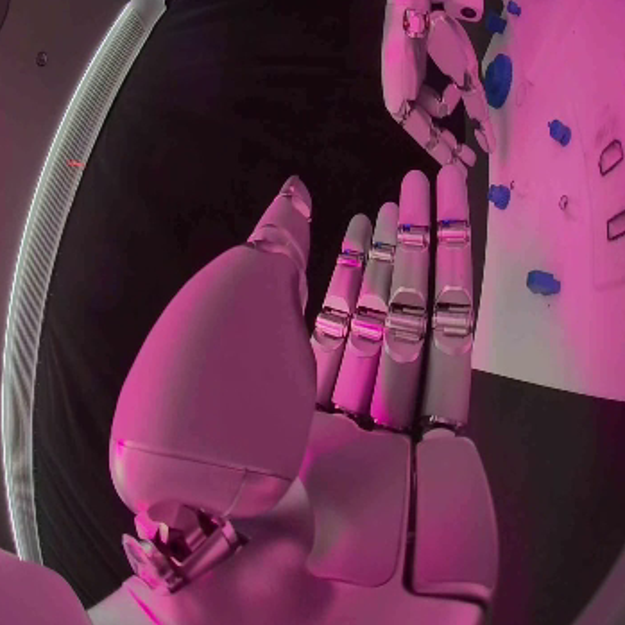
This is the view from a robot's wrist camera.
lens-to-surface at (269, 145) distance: 0.59 m
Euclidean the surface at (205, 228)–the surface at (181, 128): 0.36 m
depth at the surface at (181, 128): 0.65 m
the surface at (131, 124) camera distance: 0.71 m
